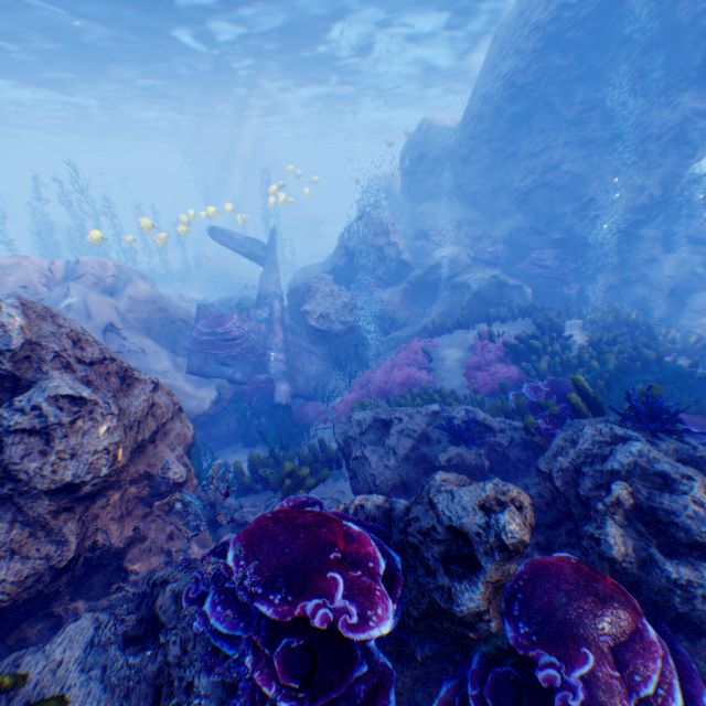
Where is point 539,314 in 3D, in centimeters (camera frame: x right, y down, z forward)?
(518, -105, 978)

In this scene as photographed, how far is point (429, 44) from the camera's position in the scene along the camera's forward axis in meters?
19.6

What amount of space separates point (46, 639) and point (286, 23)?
22.1 metres

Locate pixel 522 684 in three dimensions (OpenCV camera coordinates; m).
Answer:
(1.02, 2.00, 2.13)

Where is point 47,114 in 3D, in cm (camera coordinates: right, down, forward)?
(-2549, -1996, 2950)

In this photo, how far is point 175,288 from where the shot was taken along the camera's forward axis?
82.2 feet

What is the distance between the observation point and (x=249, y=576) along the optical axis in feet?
6.88

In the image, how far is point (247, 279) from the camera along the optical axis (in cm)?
2648

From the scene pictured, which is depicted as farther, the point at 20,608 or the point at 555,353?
the point at 555,353

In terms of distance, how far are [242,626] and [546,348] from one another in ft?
26.1

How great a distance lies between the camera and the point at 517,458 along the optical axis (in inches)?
199

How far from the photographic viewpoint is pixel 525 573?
2473mm

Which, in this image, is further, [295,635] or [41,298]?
[41,298]

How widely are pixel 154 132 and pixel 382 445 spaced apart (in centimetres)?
4911

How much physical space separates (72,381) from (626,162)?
1584cm

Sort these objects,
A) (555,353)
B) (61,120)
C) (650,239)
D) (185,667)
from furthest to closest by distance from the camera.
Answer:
(61,120)
(650,239)
(555,353)
(185,667)

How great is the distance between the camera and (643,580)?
2.61 metres

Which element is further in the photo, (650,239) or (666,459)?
(650,239)

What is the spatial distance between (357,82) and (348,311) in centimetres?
2289

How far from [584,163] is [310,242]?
35689 millimetres

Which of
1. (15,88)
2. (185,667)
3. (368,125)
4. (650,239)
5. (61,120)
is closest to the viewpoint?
(185,667)

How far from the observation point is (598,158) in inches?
487

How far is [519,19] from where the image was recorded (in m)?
12.3
